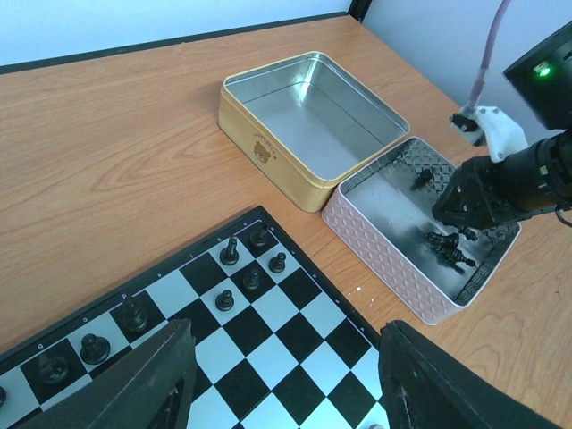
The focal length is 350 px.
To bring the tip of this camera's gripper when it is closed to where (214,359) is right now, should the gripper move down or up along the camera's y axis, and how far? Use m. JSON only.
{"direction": "down", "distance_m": 0.078}

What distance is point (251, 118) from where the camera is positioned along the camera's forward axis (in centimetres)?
38.5

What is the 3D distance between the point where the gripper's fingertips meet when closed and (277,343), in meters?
0.210

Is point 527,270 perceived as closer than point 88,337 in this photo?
No

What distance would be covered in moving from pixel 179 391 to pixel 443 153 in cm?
54.6

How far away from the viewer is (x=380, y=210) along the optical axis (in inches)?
16.77

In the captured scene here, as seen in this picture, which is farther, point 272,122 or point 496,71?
point 496,71

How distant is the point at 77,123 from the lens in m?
0.386

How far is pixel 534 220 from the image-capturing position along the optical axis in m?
0.497

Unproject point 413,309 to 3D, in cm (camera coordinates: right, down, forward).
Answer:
(13.4, 9.7, 35.7)

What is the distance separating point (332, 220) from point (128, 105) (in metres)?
0.281

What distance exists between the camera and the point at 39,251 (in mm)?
300

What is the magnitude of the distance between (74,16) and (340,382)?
0.523 metres

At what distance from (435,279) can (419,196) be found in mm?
119

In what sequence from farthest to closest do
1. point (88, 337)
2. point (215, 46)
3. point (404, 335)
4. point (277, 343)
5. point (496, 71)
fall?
point (496, 71), point (215, 46), point (277, 343), point (88, 337), point (404, 335)

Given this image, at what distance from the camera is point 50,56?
45.7 cm

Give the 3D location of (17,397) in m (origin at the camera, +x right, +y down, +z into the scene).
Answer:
(-0.176, 0.120, 0.229)

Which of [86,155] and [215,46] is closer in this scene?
[86,155]

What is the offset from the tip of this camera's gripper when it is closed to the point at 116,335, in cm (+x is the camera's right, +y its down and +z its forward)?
(-12.8, 5.7, 16.9)

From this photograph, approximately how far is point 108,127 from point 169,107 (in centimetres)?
7.8

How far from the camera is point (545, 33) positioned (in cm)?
55.0

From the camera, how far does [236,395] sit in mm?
262

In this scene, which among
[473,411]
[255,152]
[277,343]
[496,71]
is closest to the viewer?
[473,411]

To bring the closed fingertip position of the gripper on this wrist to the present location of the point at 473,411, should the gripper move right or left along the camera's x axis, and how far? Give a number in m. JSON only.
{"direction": "right", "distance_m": 0.028}

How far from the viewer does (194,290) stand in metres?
0.299

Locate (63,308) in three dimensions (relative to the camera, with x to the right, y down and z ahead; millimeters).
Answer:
(-178, 76, 280)

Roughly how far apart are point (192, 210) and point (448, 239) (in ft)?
0.969
